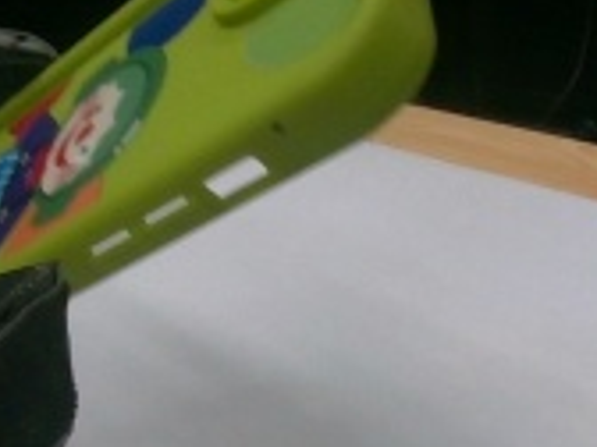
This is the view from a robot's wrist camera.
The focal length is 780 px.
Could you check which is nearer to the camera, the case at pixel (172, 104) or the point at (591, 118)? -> That would be the case at pixel (172, 104).
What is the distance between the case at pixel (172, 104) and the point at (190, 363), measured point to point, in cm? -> Straight line: 27.4 cm.
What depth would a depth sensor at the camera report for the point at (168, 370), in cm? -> 39.7 cm.
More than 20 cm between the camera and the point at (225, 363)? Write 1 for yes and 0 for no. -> 1
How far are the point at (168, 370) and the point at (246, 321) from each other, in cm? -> Roughly 5.0 cm in a straight line.
